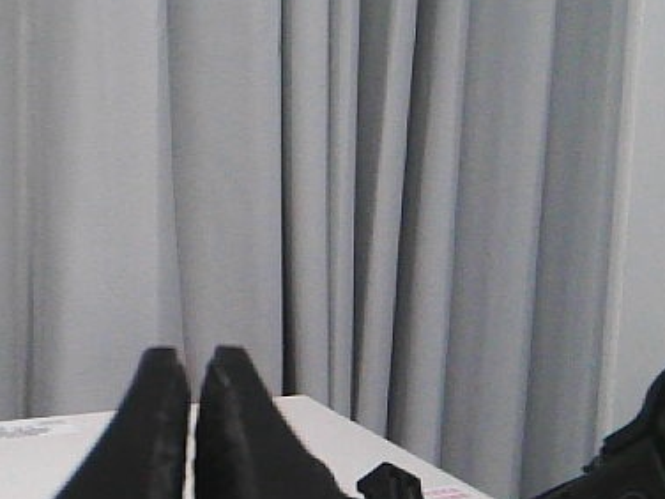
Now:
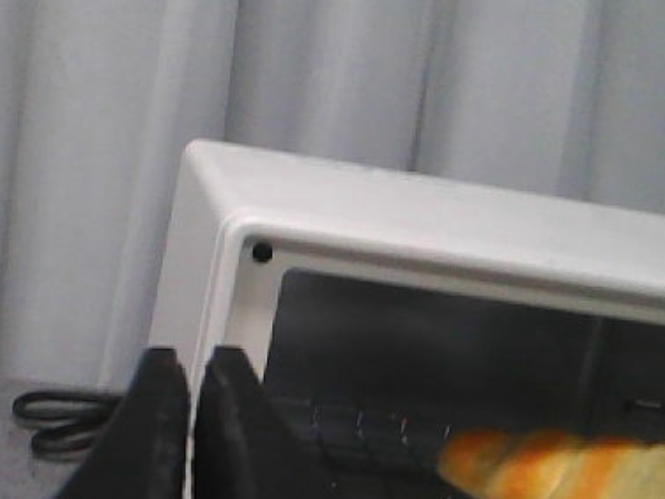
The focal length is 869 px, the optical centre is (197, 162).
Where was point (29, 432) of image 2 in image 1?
out of view
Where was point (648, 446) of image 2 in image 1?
out of view
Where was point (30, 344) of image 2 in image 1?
out of view
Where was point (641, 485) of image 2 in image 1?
out of view
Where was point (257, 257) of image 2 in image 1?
out of view
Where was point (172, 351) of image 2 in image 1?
on the gripper
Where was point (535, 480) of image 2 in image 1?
out of view
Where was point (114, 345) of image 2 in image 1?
out of view
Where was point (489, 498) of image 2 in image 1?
out of view
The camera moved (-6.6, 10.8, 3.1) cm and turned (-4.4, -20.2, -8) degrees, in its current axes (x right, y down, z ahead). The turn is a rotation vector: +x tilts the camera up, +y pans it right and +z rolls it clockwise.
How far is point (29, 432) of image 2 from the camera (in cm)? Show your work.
Match in image 1: out of view, so can't triangulate
Depth ≈ 55.8 cm
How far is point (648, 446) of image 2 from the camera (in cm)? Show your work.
Match in image 1: out of view, so can't triangulate
Depth ≈ 37.0 cm
